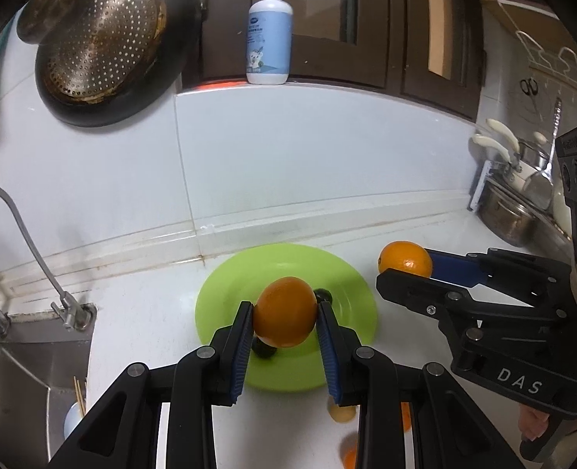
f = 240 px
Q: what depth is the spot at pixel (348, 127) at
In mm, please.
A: about 333 millimetres
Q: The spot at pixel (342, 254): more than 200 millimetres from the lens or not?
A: yes
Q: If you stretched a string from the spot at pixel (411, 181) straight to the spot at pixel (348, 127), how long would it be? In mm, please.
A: about 203 millimetres
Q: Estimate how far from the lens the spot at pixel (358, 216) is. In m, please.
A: about 0.425 metres
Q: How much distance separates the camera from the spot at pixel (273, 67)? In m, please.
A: about 0.256 metres
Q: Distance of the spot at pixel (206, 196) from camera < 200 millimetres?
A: no
